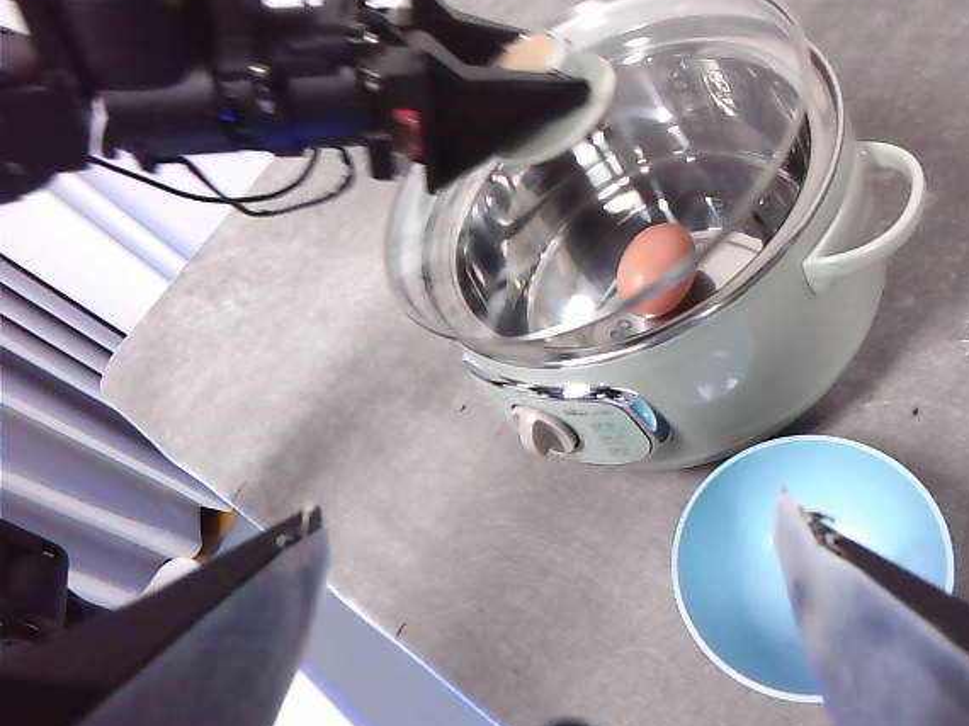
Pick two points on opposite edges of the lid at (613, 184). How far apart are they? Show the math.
True size ≈ 22.3 cm
Endpoints: (459, 339), (784, 14)
Size in the image = √((784 - 459)² + (339 - 14)²) = 460 px
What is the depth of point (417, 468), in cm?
54.1
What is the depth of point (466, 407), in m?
0.549
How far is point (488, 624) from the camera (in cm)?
45.2
